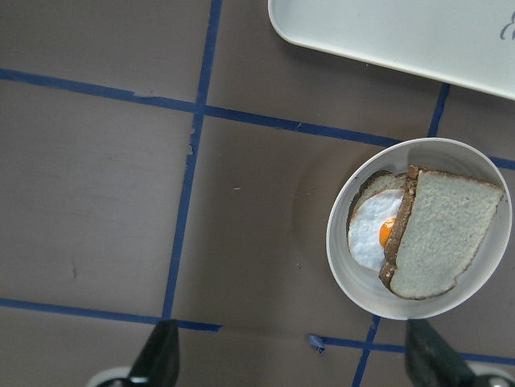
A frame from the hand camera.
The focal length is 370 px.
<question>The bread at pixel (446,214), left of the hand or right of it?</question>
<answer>right</answer>
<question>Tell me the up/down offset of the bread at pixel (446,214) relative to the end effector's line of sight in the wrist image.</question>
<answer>0.6 inches up</answer>
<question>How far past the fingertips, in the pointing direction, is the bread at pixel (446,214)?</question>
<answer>8.3 inches</answer>
